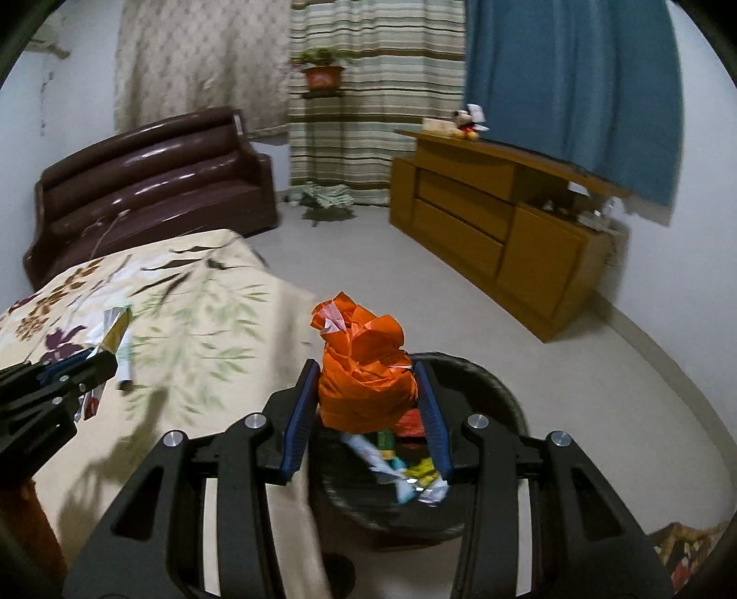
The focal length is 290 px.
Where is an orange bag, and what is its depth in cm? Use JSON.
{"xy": [367, 387], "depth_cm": 9.5}
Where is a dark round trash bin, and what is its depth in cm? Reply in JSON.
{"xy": [341, 472], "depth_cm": 27.8}
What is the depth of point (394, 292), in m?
1.33
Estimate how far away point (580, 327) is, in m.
1.11
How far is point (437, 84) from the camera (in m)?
1.59
